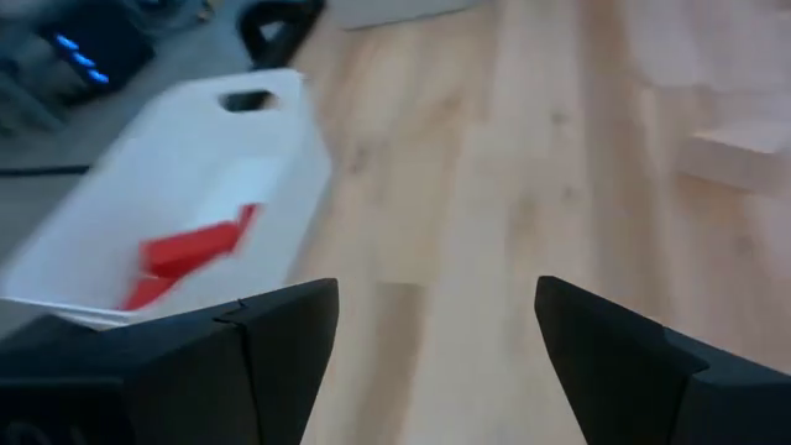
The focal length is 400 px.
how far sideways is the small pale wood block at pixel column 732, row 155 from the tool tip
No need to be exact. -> Right 175 mm
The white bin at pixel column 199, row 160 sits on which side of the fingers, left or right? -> Left
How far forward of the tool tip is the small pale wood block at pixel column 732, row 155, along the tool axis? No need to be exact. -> Roughly 125 mm
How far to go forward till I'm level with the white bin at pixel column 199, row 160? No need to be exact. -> Roughly 256 mm
